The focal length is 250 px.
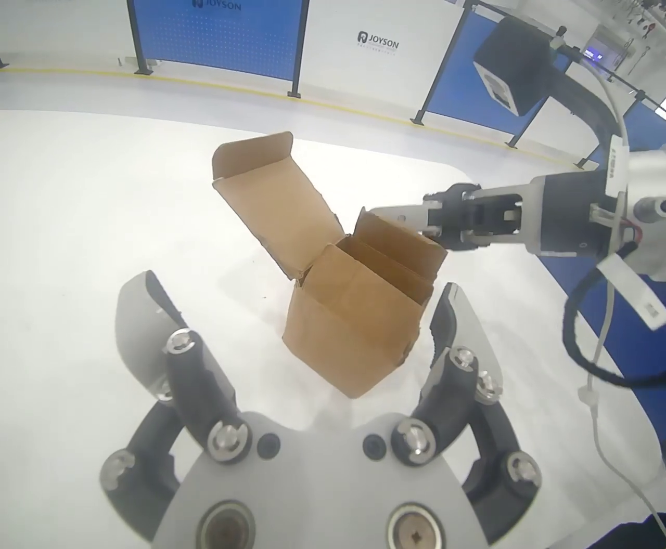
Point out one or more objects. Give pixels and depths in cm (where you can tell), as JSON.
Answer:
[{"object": "black cable", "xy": [570, 326]}, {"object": "carton", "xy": [353, 322], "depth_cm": 14.6}]

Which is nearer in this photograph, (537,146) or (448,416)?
(448,416)

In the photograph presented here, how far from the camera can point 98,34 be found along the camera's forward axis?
6.589 feet

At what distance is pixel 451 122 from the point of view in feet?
9.62

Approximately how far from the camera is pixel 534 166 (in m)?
2.92

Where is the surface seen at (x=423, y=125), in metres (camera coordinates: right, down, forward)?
(1.208, -1.799, 2.933)

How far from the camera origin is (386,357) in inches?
5.50

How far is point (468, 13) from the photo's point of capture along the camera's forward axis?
212.4cm

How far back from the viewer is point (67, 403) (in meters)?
0.16

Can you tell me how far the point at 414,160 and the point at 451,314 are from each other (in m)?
0.53

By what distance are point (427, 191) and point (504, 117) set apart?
3622 millimetres

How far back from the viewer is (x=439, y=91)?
267.6 cm

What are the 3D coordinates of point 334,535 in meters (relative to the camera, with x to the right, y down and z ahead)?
(0.002, 0.051, 0.045)

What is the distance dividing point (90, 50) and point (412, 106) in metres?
3.36

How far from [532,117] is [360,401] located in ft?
13.92

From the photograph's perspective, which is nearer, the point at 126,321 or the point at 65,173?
the point at 126,321

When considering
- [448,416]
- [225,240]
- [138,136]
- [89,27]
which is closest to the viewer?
[448,416]

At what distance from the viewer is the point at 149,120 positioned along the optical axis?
409 millimetres
